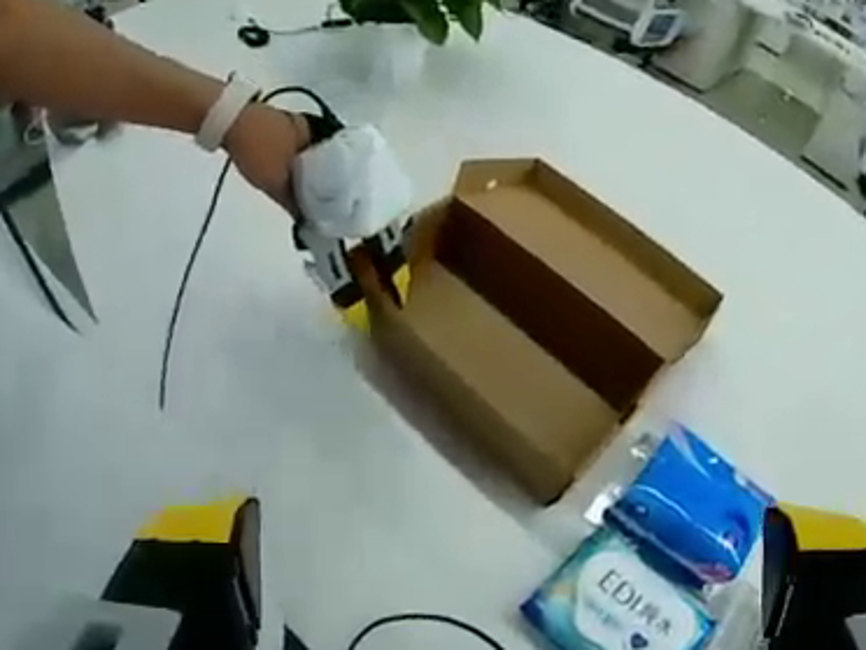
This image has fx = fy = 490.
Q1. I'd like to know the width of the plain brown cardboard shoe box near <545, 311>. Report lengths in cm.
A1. 30.1 cm

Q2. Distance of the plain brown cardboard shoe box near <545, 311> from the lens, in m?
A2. 0.507 m

